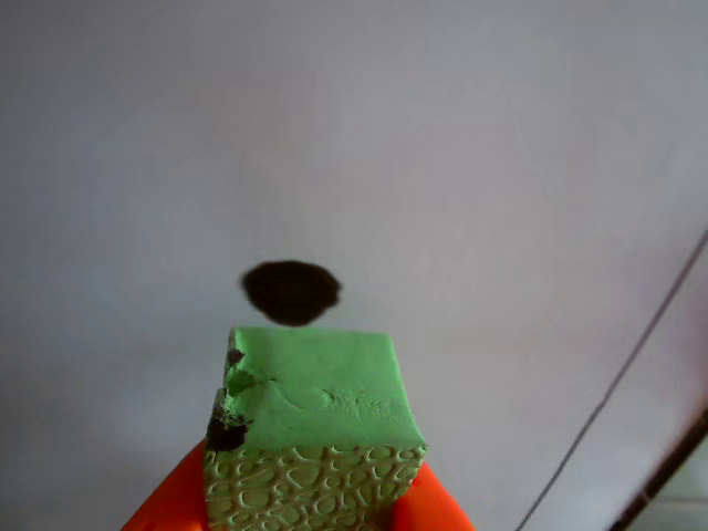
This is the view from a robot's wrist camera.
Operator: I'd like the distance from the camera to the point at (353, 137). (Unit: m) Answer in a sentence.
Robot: The image puts the point at (353, 137) at a depth of 0.090 metres.
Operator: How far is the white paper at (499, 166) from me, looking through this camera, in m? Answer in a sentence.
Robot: The white paper at (499, 166) lies at roughly 0.096 metres from the camera.
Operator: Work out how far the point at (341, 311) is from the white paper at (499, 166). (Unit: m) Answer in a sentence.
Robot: The distance from the point at (341, 311) to the white paper at (499, 166) is 0.057 metres.
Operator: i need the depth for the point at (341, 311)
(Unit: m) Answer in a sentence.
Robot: The point at (341, 311) appears at a camera distance of 0.112 metres.
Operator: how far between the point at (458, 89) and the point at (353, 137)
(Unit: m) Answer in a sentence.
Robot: distance from the point at (458, 89) to the point at (353, 137) is roughly 0.026 metres
